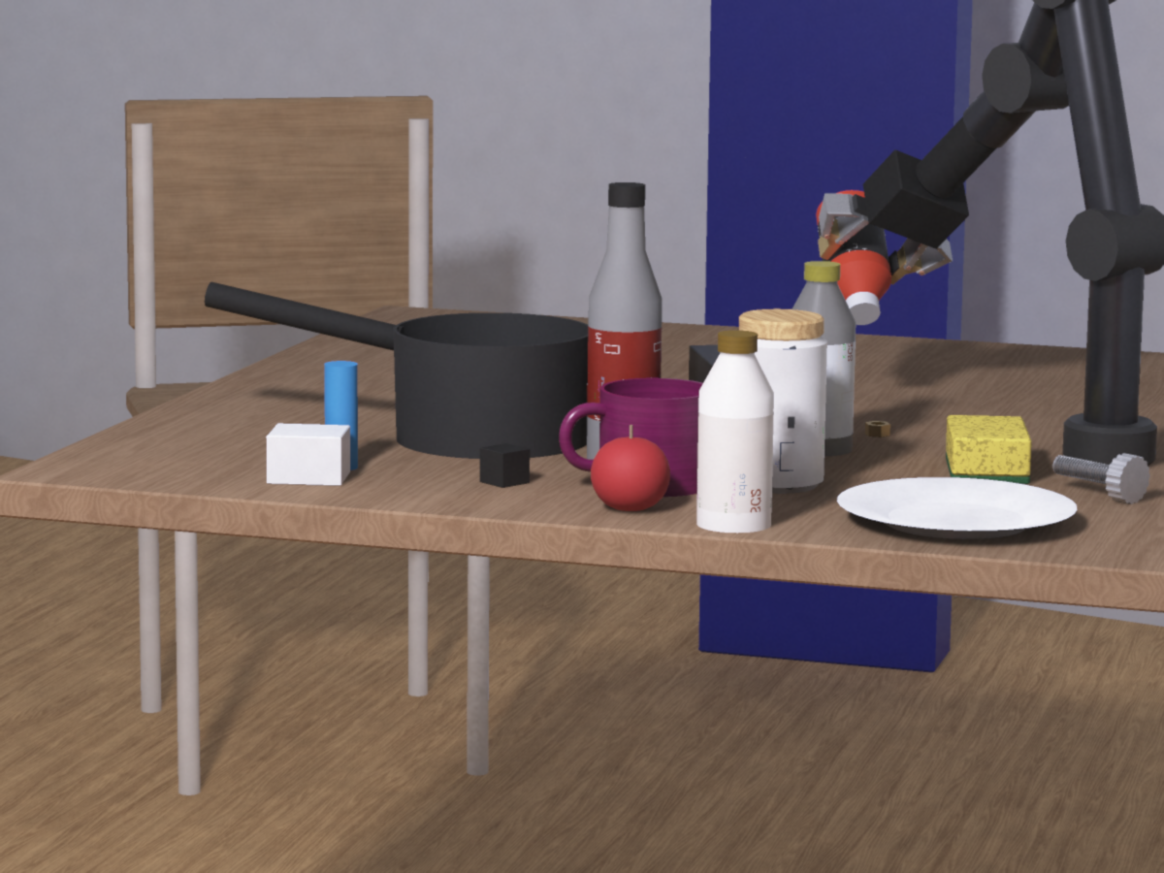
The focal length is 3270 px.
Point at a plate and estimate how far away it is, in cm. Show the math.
Position in the image: (956, 506)
Opposite edges: (838, 503), (1073, 513)
Size in the image = √((1073 − 838)² + (513 − 503)²) = 235 px
Real size ≈ 17.8 cm
Depth = focal length × real size ÷ size in the image = 3270 × 17.8 ÷ 235 = 247.7 cm
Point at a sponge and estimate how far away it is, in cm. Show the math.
Position in the image: (988, 448)
Opposite edges: (946, 448), (1030, 450)
Size in the image = √((1030 − 946)² + (450 − 448)²) = 84 px
Real size ≈ 6.7 cm
Depth = focal length × real size ÷ size in the image = 3270 × 6.7 ÷ 84 = 260.8 cm
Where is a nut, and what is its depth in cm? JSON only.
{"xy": [877, 429], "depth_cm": 280.7}
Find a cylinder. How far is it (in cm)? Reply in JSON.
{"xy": [342, 401], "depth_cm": 263.9}
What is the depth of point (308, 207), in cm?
447.5
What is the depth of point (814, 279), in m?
2.71
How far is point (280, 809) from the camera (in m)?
4.13
